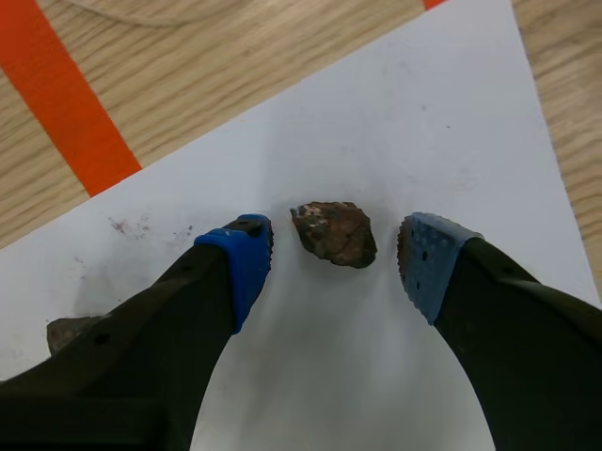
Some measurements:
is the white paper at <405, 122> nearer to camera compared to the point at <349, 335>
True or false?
True.
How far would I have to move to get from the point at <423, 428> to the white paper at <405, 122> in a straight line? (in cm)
My estimate is 12.0 cm.
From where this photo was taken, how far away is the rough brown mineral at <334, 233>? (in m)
Close to 0.103 m.
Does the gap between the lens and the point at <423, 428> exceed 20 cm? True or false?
False.
